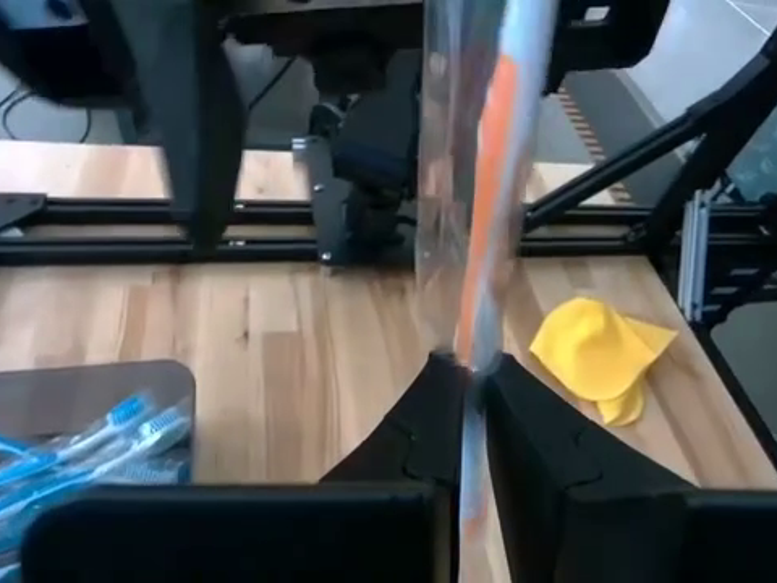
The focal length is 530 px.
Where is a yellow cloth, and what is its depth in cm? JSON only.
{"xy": [596, 347], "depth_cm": 53.0}
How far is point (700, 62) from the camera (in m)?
3.103
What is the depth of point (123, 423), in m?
0.364
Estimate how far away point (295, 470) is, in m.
0.422
